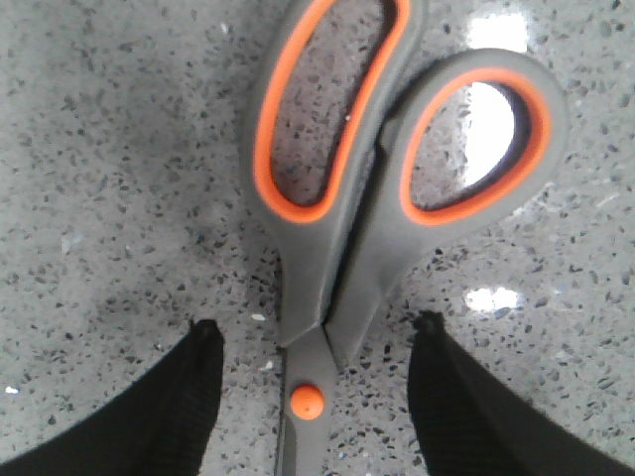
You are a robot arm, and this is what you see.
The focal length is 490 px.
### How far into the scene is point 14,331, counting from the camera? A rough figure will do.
0.16 m

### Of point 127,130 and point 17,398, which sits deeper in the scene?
Point 17,398

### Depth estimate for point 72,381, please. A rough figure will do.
0.16 m

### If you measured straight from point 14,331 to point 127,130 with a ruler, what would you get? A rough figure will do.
0.08 m

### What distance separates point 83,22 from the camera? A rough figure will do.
0.14 m

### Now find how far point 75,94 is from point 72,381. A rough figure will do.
0.09 m

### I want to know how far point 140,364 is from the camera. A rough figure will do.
0.16 m

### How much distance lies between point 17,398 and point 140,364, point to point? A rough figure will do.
0.05 m

